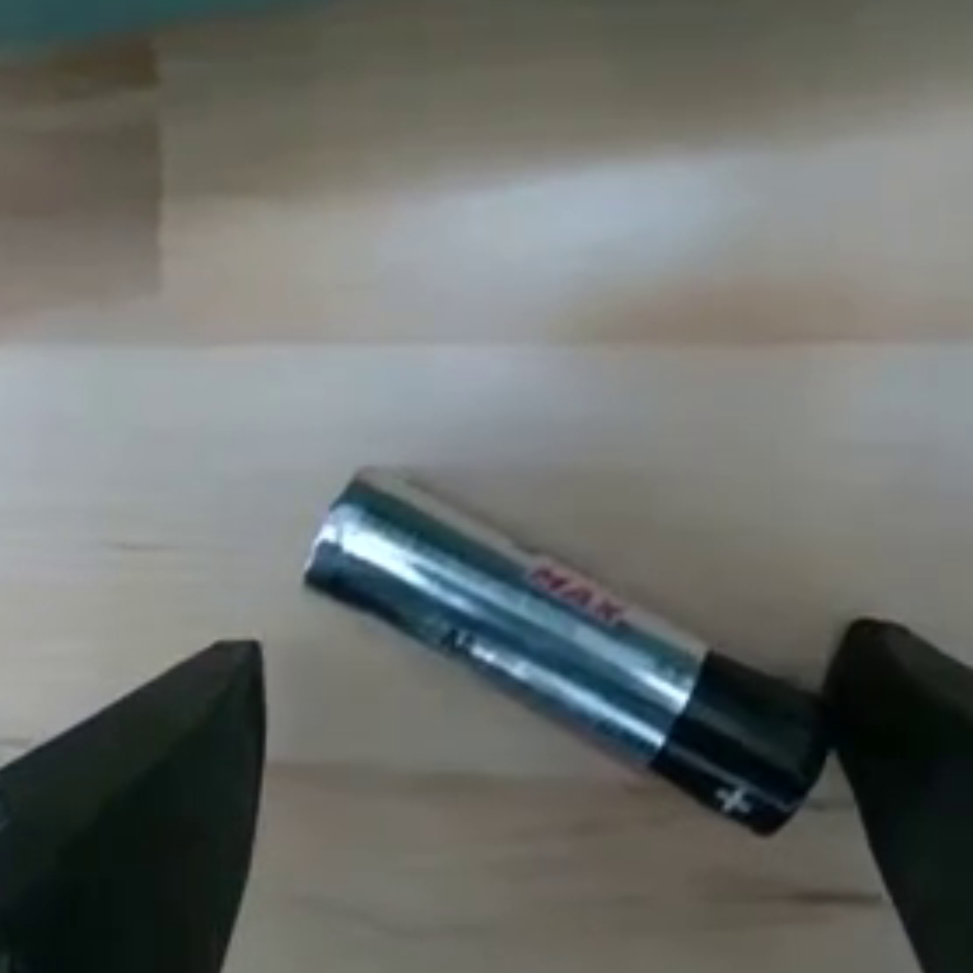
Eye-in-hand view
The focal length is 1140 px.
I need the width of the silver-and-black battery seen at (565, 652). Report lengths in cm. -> roughly 1.3 centimetres
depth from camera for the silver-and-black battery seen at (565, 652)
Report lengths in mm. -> roughly 100 millimetres
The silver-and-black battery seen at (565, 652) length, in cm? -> roughly 4.9 centimetres
